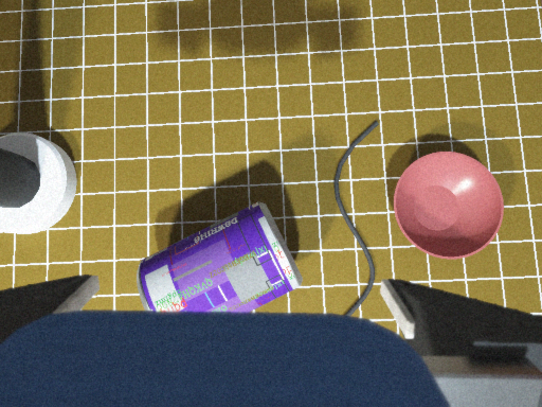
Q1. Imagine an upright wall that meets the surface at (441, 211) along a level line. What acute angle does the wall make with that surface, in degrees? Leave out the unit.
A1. 90

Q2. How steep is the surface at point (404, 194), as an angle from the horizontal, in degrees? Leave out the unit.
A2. 44

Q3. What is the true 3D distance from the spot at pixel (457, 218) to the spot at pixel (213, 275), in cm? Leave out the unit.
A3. 22

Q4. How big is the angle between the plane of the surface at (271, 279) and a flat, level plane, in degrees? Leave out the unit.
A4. 35

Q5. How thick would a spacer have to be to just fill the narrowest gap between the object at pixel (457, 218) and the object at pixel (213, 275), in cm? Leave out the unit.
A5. 9

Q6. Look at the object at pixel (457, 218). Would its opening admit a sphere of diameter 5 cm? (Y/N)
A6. Y

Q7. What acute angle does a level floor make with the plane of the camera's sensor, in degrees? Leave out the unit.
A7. 7

